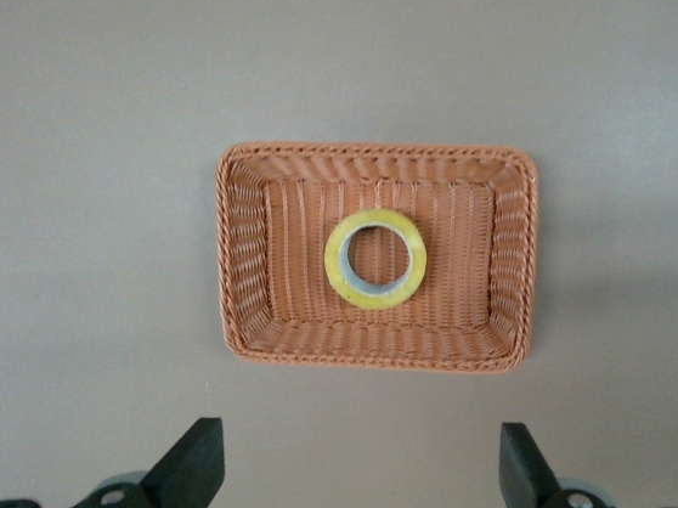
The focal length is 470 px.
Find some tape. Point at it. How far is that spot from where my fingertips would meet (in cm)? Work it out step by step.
Where the fingertips would meet: pixel (363, 448), depth ≈ 16.4 cm
Tape: pixel (368, 295), depth ≈ 53.0 cm
Forward = object depth - fingertip depth = 53.0 - 16.4 = 36.6 cm
Right of the fingertips ≈ -1.6 cm
Down from the fingertips ≈ -3.3 cm
Distance = sqrt(forward^2 + right^2 + down^2) = sqrt(36.6^2 + (-1.6)^2 + (-3.3)^2) = 36.8 cm
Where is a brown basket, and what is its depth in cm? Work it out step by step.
Location: (284, 192)
Opposite edges: (219, 252), (534, 261)
Size in pixels = sqrt((534 - 219)^2 + (261 - 252)^2) = 315 px
Real size ≈ 34.5 cm
Distance from the camera = focal length * real size / size in pixels = 470 * 34.5 / 315 = 51.5 cm
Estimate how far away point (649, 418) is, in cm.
58.5
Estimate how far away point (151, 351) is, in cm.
60.9
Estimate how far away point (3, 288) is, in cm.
60.8
